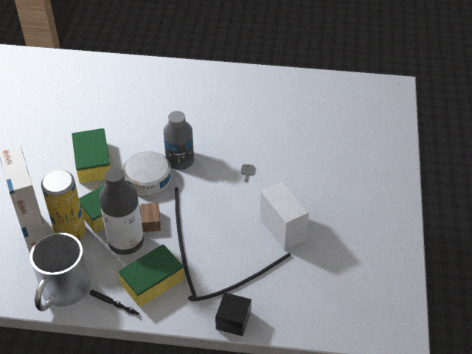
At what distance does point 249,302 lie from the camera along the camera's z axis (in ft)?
3.891

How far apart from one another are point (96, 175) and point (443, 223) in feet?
3.772

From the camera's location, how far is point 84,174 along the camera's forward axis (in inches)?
54.46

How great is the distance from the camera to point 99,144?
1409 mm

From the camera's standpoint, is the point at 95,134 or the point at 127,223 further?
the point at 95,134

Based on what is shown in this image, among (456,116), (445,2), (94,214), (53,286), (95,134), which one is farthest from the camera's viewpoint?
(445,2)

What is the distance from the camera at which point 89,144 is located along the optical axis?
1409 millimetres

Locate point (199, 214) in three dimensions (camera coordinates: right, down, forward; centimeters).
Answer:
(-6.4, 6.7, 135.0)

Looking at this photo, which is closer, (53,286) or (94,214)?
(53,286)

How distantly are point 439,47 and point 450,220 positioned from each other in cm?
78.0

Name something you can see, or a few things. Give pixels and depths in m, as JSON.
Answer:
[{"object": "block", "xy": [150, 217], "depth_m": 1.313}, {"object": "mug", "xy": [55, 260], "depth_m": 1.255}]

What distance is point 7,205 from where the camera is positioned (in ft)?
4.477

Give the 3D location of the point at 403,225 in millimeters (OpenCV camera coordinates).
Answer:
(290, 84, 1335)

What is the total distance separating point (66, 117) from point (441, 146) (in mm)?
1293

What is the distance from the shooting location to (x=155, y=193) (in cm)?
137.5

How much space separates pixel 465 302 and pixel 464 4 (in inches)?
52.19

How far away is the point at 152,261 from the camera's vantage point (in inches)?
48.68

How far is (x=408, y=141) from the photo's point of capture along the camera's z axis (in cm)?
147.0
